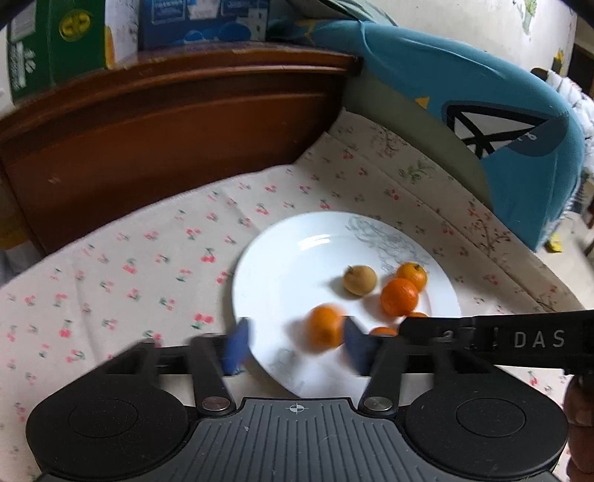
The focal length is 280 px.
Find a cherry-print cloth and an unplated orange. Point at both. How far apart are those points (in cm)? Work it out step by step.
Cherry-print cloth: at (153, 275), depth: about 22.4 cm
Unplated orange: at (399, 298), depth: about 20.9 cm
Offset in the image plane: about 21.0 cm
Depth offset = 22.4 - 20.9 = 1.5 cm
Straight-line distance = sqrt(offset in the image plane^2 + depth offset^2) = sqrt(21.0^2 + 1.5^2) = 21.1 cm
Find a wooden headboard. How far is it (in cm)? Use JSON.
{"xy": [112, 142], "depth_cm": 22.9}
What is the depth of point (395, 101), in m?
0.286
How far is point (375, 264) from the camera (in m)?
0.265
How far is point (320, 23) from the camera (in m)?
0.338
